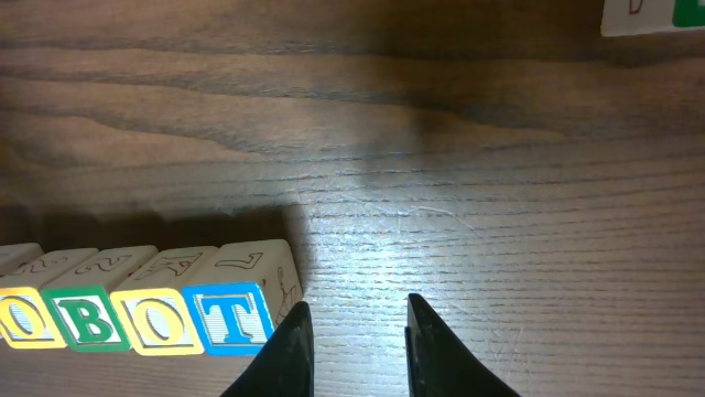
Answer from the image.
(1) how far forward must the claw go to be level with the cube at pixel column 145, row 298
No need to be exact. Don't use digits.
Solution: three centimetres
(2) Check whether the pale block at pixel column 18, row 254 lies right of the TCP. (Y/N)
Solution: N
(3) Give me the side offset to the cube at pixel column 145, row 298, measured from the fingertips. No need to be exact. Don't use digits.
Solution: seven centimetres left
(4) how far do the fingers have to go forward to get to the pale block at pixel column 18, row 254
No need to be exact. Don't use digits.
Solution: six centimetres
